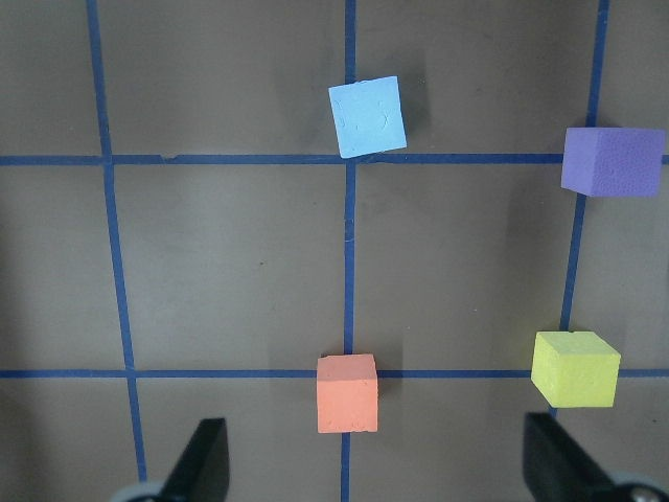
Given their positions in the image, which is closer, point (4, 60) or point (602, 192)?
point (602, 192)

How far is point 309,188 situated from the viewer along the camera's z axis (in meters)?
0.50

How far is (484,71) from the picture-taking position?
0.47 m

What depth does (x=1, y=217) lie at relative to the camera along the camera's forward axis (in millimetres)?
506

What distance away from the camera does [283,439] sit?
0.57 metres

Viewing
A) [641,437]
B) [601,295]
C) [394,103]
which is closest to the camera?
[394,103]

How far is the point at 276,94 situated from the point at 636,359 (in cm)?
48.6

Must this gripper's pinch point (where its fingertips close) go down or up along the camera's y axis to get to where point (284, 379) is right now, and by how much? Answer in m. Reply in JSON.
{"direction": "down", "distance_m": 0.088}

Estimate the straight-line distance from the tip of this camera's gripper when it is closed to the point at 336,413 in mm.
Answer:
350

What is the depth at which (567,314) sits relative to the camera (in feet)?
1.74

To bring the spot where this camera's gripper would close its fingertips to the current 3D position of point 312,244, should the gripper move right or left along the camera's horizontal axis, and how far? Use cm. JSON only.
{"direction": "left", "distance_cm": 3.8}

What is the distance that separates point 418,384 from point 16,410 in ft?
1.54

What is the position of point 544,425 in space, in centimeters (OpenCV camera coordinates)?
(5.7, 4.8, 13.4)

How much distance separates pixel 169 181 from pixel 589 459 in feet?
1.51

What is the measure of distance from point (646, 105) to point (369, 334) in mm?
362

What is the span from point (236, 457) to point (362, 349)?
0.20m

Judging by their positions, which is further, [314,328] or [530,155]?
[314,328]

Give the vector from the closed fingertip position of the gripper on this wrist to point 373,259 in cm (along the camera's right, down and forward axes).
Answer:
(2.7, -4.8, 35.7)

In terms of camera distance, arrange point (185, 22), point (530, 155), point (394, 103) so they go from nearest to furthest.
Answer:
point (394, 103) < point (185, 22) < point (530, 155)

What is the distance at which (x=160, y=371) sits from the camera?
550 mm

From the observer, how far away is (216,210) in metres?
0.50

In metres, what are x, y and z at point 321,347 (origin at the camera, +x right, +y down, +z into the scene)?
(-0.017, 0.108, 0.542)

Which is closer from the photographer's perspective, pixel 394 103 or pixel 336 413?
pixel 394 103

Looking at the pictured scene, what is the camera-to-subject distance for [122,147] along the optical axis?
1.601 ft

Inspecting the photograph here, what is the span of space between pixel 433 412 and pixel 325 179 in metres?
0.29

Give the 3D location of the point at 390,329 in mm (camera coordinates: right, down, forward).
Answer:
(59, 87, 537)

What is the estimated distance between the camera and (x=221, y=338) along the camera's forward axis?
1.770ft
